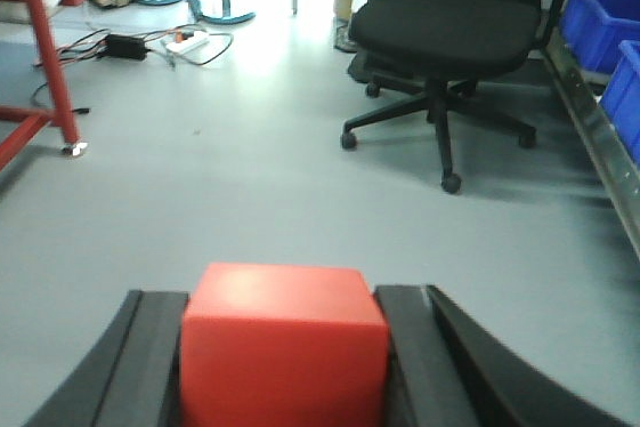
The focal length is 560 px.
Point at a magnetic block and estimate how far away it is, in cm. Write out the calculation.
Position in the image: (286, 344)
Endpoints: (181, 364), (386, 364)
Apparent size = 386 - 181 = 205 px
Physical size: about 3.2 cm
Distance = focal length * physical size / apparent size = 560 * 3.2 / 205 = 8.7 cm
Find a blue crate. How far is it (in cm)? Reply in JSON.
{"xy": [600, 18], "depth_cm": 150.2}
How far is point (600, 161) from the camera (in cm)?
133.2
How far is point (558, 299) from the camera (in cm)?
136.0
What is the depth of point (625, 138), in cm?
127.7
